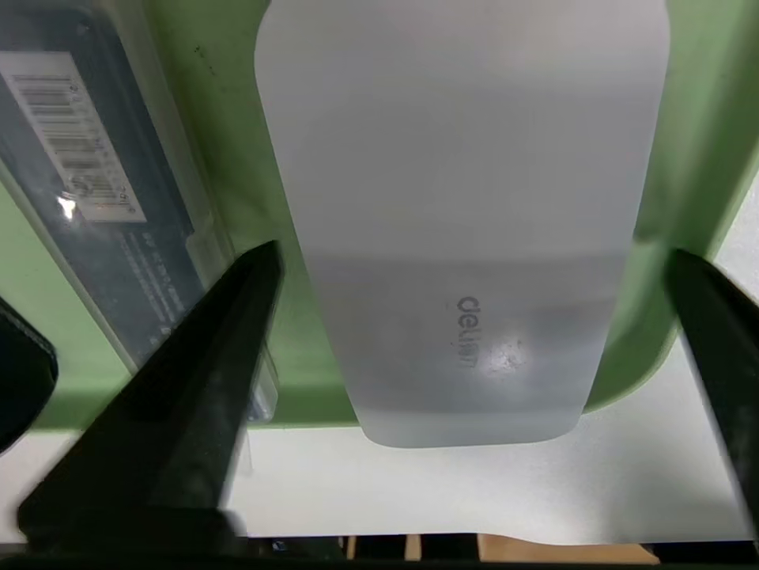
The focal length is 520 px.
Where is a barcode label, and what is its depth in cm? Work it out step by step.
Pixel: (42, 77)
Edge pixels: (30, 52), (107, 221)
Size in pixels = sqrt((107 - 30)^2 + (221 - 52)^2) = 186 px
True size: about 3.3 cm
Distance = focal length * true size / size in pixels = 520 * 3.3 / 186 = 9.2 cm
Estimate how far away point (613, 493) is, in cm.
24.5
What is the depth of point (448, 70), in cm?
7.7
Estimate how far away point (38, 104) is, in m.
0.09
